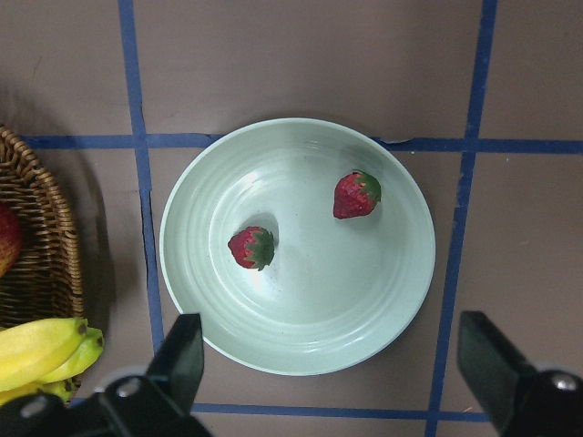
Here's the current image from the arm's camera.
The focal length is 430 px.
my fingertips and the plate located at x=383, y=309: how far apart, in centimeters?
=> The plate located at x=383, y=309 is 18.1 centimeters away.
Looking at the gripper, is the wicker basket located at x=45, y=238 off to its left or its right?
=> left
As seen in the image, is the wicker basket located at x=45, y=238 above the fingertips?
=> Yes.
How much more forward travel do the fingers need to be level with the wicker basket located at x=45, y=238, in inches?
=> Close to 6.3 inches.
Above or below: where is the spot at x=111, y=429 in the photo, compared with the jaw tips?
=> In the photo, the spot at x=111, y=429 is below the jaw tips.
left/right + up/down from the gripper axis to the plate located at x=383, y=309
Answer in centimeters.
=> Move 5.0 centimeters right and 6.7 centimeters down.
